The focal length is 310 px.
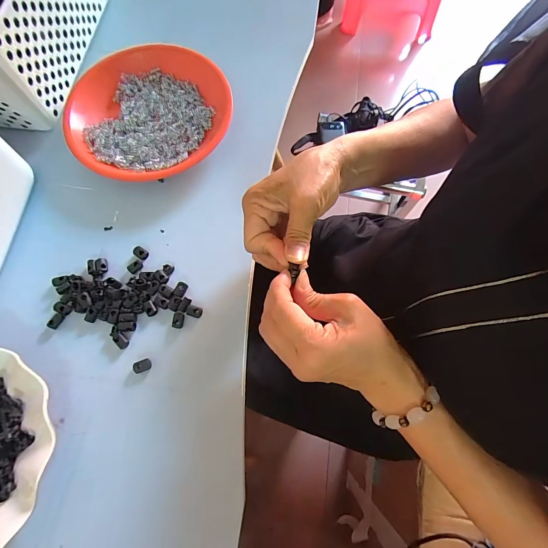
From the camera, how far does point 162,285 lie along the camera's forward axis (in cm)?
31.8

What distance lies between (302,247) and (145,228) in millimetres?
193

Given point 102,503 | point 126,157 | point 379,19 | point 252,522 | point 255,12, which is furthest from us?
point 379,19

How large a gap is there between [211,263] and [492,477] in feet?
1.00

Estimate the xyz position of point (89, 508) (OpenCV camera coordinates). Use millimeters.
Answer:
(-155, 196, 256)

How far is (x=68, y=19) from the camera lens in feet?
1.22

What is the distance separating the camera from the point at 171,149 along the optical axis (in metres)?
0.37

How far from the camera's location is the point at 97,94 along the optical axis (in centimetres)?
38.4

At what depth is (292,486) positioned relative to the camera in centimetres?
83.2

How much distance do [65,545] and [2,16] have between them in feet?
1.56

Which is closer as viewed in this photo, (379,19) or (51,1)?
(51,1)

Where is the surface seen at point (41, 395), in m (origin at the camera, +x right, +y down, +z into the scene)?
(-0.204, 0.107, 0.269)

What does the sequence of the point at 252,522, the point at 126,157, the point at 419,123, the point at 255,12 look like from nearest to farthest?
the point at 419,123, the point at 126,157, the point at 255,12, the point at 252,522

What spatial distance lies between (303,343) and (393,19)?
1.53m

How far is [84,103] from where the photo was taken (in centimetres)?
37.5

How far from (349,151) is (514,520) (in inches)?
12.92

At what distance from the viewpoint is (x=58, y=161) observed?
371 millimetres

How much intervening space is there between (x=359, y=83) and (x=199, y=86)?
120.0cm

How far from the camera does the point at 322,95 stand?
3.952 feet

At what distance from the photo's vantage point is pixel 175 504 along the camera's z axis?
260 millimetres

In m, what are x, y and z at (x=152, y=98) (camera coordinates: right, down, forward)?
(-0.153, -0.222, 0.387)

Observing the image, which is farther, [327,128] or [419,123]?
[327,128]

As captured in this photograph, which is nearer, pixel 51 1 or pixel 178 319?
pixel 178 319
